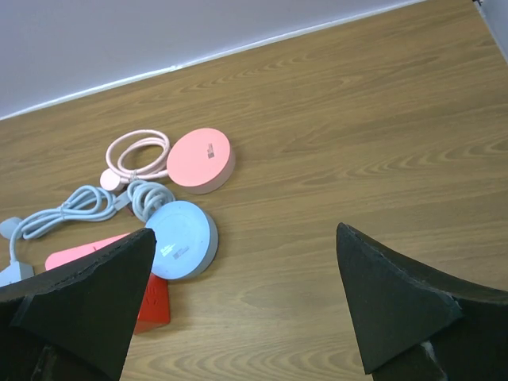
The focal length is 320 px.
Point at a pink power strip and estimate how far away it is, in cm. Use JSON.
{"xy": [59, 258], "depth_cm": 42.7}
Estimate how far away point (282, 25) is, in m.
0.565
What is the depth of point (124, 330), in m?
0.115
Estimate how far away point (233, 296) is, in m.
0.380
